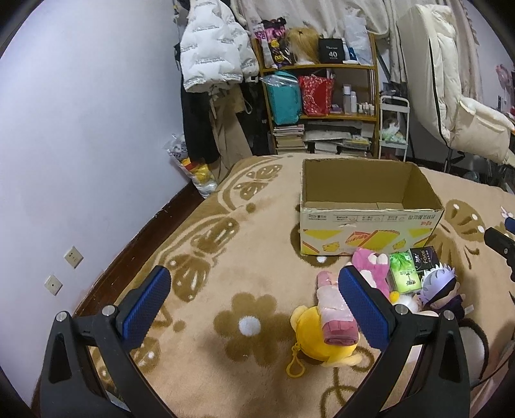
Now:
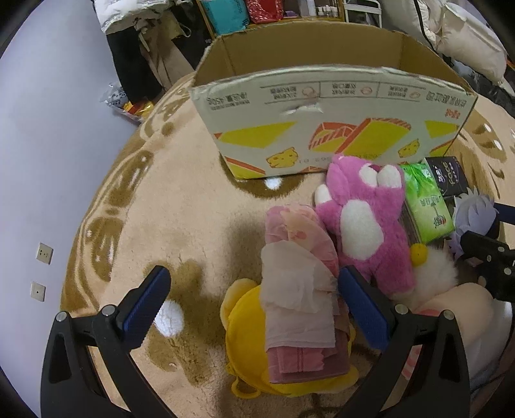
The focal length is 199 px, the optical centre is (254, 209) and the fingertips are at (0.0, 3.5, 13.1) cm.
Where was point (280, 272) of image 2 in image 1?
[329, 297]
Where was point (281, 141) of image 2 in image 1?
[333, 238]
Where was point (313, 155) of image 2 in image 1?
[346, 246]
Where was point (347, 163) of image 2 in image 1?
[363, 252]
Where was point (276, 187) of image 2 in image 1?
[322, 261]
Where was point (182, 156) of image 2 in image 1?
[265, 231]
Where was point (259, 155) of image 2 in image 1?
[320, 243]
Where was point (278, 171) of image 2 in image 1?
[326, 253]
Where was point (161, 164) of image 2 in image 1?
[248, 233]
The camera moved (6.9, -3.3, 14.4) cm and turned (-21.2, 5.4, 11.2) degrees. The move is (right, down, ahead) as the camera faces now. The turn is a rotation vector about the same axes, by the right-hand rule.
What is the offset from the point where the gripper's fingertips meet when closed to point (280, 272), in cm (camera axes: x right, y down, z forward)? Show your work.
In image 1: (329, 297)
Lens distortion: too large to triangulate
Estimated depth ≈ 11.0 cm
Right of the camera = (x - centre x) * depth / focal length = (280 - 254) * 11.0 / 199 = 1.4 cm
Down from the camera = (y - centre y) * depth / focal length = (272 - 209) * 11.0 / 199 = 3.5 cm
Offset = (right, down, depth) - fingertips = (1.4, 3.5, 11.0) - (0.0, 3.5, 13.1) = (1.4, 0.0, -2.1) cm
If I closed now, would that point be between the fingertips? yes
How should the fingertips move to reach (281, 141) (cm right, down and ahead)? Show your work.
In image 1: (333, 238)
Lens distortion: too large to triangulate
Estimated depth ≈ 14.5 cm
Right of the camera ≈ 2.0 cm
Down from the camera ≈ -5.2 cm
Offset = (right, down, depth) - fingertips = (2.0, -5.2, 14.5) - (0.0, 3.5, 13.1) = (2.0, -8.7, 1.4) cm
If I closed now, would that point be between the fingertips? no
